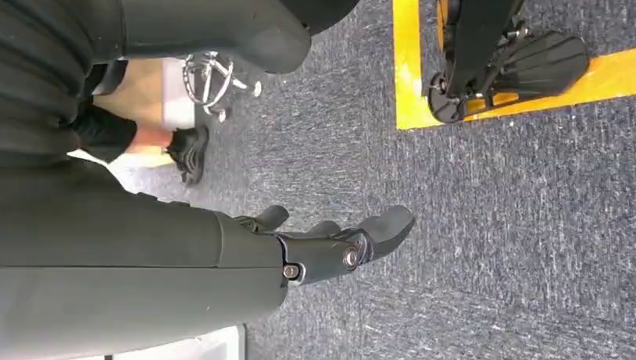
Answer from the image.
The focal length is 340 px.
Input: In this image, is the spot at <593, 196> over 21 cm away from the camera? (Y/N)
Output: Y
Input: distance camera the spot at <236, 130>
Reply in plain English.
Output: 129.8 cm or so.
Input: Say how far the spot at <174, 94> is from the spot at <218, 122>. Reply in plain English.
Output: Around 40.2 cm.
